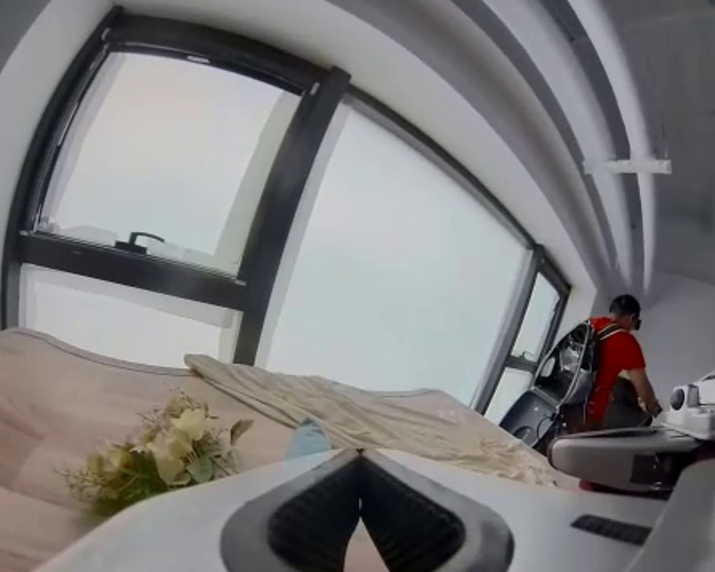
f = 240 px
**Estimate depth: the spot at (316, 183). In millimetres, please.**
It's 906 mm away.

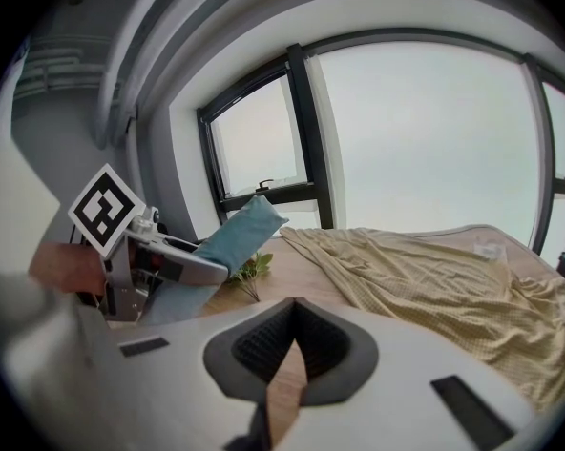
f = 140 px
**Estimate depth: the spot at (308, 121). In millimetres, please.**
It's 648 mm away.

